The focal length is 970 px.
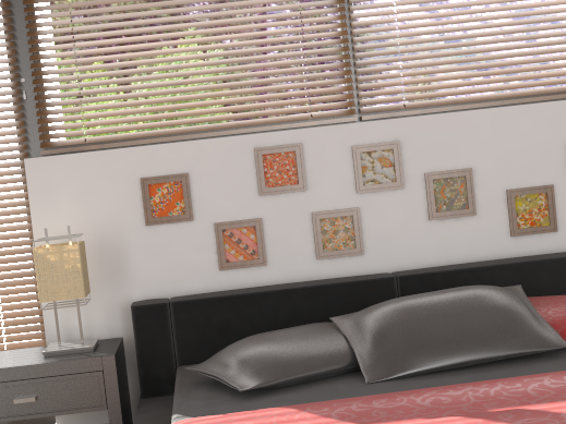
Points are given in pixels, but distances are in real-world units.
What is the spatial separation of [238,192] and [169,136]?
1.51 feet

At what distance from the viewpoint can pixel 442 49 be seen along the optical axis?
14.5 feet

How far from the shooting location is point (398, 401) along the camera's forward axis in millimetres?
2809

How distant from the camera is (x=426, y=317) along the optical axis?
336 centimetres

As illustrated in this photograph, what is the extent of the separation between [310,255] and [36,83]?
4.65 ft

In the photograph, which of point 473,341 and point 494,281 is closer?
point 473,341

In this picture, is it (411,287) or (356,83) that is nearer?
(411,287)

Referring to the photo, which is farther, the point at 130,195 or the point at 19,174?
the point at 19,174

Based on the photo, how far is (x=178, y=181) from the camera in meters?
4.01

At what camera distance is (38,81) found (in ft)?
13.8

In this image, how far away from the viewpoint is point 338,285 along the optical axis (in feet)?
12.8

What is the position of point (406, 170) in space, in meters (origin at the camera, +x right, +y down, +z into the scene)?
(0.52, -0.17, 4.09)

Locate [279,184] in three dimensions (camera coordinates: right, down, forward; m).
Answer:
(-0.01, -0.11, 4.05)

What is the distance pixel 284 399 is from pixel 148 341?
2.99ft

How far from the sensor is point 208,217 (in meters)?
4.03

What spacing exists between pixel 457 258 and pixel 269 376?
1.25 meters

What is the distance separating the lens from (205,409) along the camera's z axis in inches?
121

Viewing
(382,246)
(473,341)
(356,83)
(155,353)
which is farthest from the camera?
(356,83)

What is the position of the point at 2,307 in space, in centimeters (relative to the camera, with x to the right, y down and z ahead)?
(-125, 43, 424)

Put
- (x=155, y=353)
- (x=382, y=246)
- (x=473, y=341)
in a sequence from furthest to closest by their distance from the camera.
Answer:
(x=382, y=246) → (x=155, y=353) → (x=473, y=341)

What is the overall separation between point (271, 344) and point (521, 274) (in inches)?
46.8

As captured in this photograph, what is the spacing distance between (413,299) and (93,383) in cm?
122

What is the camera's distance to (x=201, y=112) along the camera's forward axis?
168 inches
